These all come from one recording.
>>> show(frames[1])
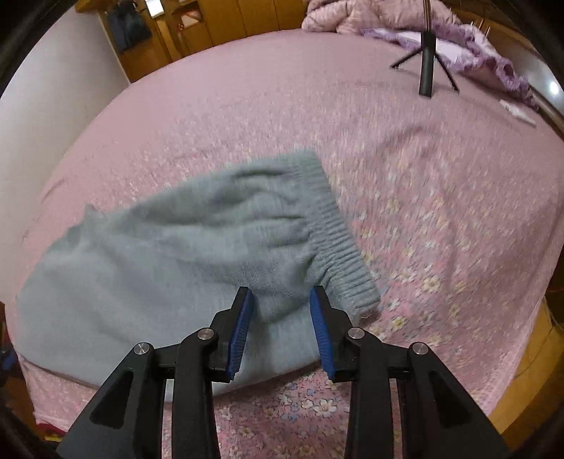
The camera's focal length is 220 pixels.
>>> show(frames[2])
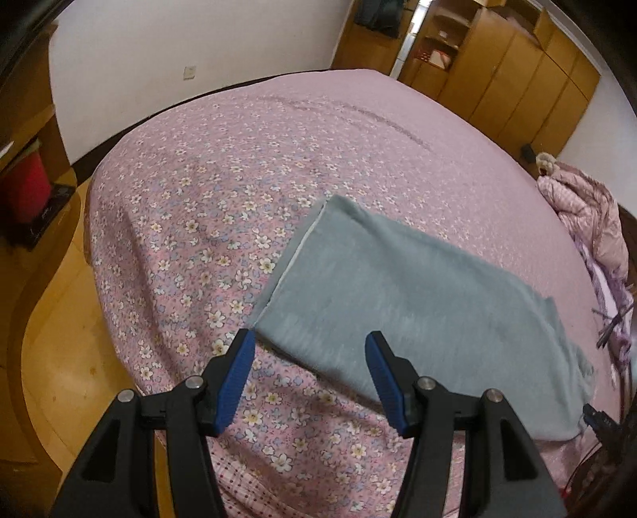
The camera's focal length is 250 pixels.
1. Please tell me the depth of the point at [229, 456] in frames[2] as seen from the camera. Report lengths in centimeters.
~12.2 centimetres
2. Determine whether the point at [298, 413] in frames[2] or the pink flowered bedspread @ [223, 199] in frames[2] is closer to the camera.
the point at [298, 413] in frames[2]
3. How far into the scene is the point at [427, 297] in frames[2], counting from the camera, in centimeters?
~19.1 centimetres
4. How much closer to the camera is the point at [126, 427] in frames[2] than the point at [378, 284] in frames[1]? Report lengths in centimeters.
9.2 centimetres
